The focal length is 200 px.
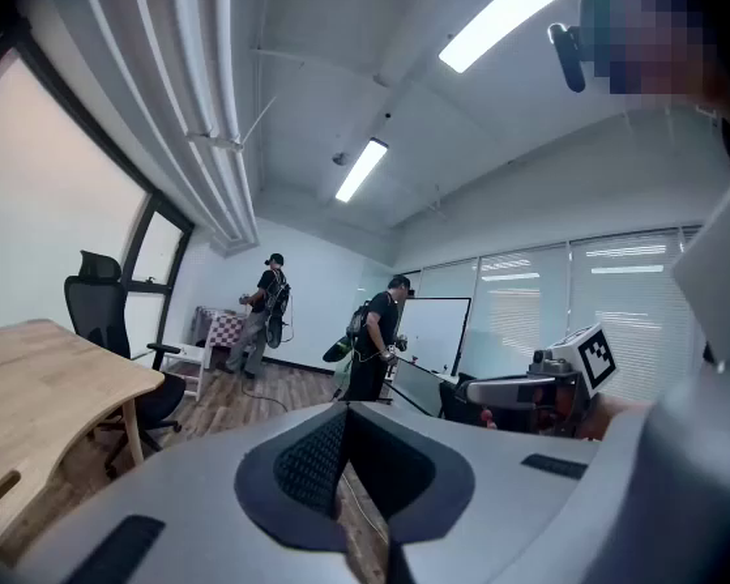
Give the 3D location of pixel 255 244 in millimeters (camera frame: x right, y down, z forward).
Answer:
(-1888, -847, 3096)

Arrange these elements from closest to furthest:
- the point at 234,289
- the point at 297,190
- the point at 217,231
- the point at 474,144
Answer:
the point at 474,144, the point at 217,231, the point at 234,289, the point at 297,190

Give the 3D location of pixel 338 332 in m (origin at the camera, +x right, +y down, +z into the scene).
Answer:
(-0.488, 0.763, 3.626)

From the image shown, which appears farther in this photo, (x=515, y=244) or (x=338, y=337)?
(x=338, y=337)

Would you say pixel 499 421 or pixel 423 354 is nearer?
pixel 499 421

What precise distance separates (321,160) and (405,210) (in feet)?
5.694

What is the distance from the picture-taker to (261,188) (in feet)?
10.466

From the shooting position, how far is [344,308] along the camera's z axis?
3.692 meters

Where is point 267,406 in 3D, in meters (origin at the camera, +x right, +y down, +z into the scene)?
(-1.036, 1.235, 1.757)

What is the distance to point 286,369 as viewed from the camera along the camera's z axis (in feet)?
10.378

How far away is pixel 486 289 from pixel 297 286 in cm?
289.8

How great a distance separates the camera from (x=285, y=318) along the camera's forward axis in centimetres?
326.0

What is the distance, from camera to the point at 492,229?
7.320 ft

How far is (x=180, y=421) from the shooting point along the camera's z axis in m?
0.960

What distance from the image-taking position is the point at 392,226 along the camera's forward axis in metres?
4.209

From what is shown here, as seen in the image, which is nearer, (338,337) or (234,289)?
(234,289)

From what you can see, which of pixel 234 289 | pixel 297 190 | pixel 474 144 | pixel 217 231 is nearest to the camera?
pixel 474 144

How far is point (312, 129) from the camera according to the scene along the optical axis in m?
2.057

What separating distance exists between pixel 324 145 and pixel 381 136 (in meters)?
0.782

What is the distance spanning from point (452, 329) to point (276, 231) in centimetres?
317.4

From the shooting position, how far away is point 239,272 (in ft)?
9.659

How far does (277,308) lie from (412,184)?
105.86 inches

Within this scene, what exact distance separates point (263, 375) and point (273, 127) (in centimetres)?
345.7
